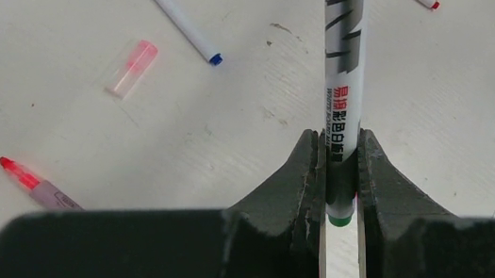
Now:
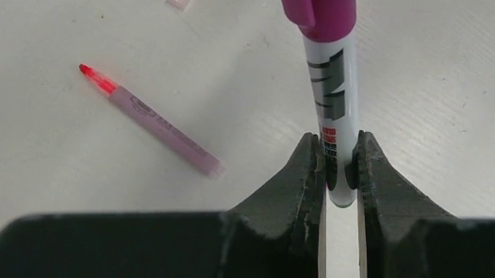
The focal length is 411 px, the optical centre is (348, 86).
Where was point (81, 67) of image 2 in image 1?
[2, 160]
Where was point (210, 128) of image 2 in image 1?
hidden
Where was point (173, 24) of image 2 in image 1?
[110, 114]
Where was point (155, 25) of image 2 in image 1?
[90, 115]
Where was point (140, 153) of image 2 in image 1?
hidden
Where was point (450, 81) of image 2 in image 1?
hidden
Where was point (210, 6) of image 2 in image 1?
[151, 94]
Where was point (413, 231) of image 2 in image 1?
on the gripper
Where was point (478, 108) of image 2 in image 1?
hidden
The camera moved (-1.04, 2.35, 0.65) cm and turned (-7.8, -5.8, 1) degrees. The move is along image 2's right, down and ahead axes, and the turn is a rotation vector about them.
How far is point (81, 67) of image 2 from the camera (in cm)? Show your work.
In image 1: (2, 160)
Lens distortion: too large to triangulate
Estimated depth ≈ 24.1 cm
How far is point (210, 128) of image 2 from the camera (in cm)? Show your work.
In image 1: hidden, so can't triangulate
Estimated depth ≈ 26.2 cm
